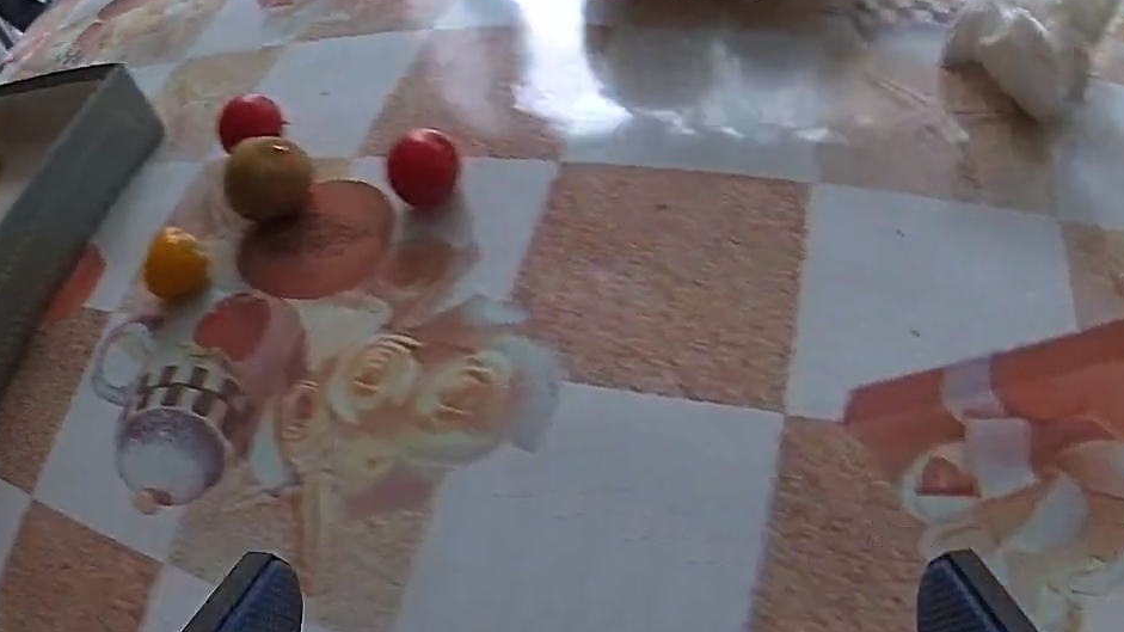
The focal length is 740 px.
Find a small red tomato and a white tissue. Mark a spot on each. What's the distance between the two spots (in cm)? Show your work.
Small red tomato: pixel (422, 167), depth ≈ 17.6 cm
White tissue: pixel (1032, 32), depth ≈ 14.6 cm
Difference across the image ≈ 15.5 cm
Depth difference = 17.6 - 14.6 = 3.0 cm
Distance = √(difference across the image² + depth difference²) = √(15.5² + 3.0²) = 15.8 cm
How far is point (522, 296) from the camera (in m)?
0.17
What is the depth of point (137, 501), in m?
0.16
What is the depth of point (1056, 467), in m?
0.13
